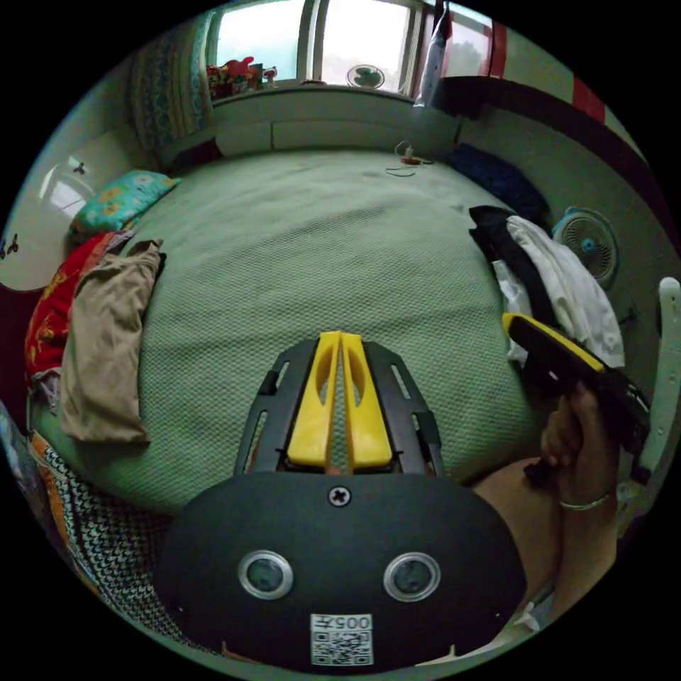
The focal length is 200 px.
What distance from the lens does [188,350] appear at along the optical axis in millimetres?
236

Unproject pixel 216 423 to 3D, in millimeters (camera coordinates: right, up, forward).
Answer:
(-157, -95, 205)

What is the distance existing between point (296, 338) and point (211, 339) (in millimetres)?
125

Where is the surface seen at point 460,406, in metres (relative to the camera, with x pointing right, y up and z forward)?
(0.146, -0.077, 0.219)

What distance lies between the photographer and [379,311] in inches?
11.13

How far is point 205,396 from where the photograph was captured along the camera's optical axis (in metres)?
0.217

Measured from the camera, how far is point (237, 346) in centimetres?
24.8

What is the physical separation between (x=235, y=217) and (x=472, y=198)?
0.883 m

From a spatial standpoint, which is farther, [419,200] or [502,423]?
[419,200]

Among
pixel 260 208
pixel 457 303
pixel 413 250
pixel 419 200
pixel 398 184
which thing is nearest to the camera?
pixel 457 303

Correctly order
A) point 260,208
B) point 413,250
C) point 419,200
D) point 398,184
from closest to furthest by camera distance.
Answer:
point 413,250 < point 260,208 < point 419,200 < point 398,184

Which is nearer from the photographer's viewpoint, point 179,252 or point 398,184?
point 179,252

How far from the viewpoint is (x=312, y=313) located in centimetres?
27.5

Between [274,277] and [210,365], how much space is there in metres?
0.168

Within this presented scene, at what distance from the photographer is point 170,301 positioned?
261 millimetres

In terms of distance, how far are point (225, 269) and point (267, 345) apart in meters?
0.179

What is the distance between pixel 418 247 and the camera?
353 millimetres

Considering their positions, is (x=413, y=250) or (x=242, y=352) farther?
(x=413, y=250)

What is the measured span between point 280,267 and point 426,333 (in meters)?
0.256

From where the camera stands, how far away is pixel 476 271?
1.084 feet

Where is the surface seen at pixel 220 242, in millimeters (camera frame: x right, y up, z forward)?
(-251, 210, 332)

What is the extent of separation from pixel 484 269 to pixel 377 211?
28.2 centimetres

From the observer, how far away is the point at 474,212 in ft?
1.027
